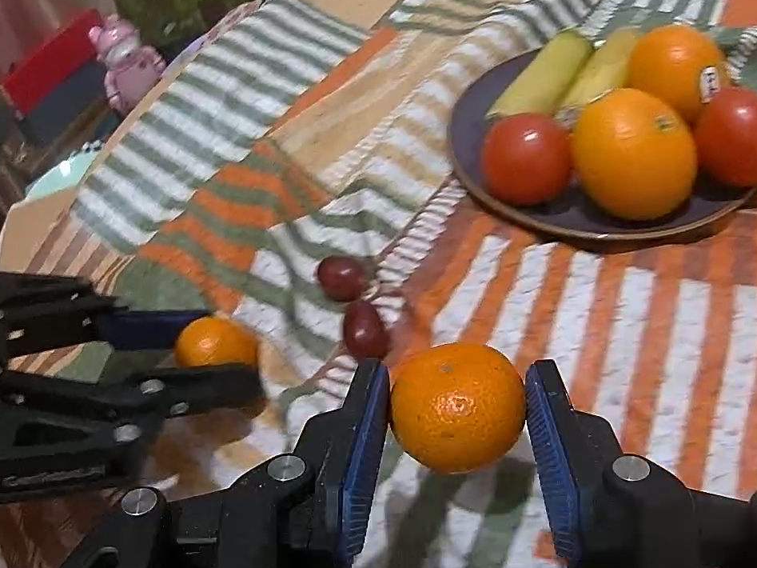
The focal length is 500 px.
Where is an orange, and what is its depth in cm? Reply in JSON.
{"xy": [456, 395], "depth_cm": 10.8}
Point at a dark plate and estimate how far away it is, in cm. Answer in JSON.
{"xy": [575, 218], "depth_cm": 23.7}
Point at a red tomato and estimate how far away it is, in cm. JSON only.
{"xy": [739, 135], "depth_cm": 19.6}
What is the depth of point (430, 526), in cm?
14.2
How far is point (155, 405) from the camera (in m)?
0.137
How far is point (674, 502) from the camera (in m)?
0.066
